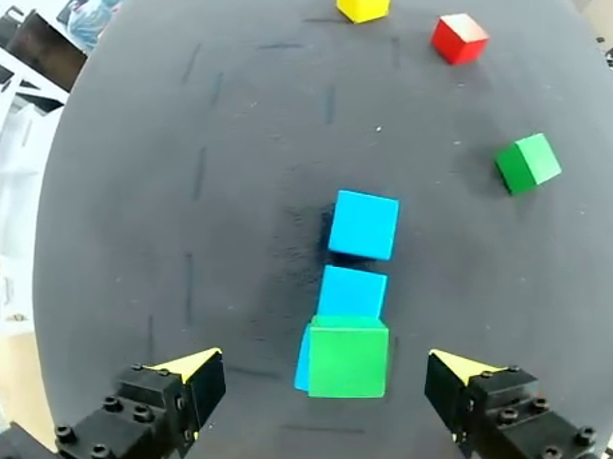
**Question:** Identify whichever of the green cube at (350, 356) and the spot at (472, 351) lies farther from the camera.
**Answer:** The spot at (472, 351)

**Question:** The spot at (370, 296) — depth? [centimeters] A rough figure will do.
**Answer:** 13 cm

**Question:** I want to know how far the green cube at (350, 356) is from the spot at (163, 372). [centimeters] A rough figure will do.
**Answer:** 7 cm

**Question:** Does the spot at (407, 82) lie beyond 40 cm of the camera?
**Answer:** No

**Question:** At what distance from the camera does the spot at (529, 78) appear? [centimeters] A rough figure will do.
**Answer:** 16 cm

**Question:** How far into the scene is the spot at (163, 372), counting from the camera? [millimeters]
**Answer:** 73 mm

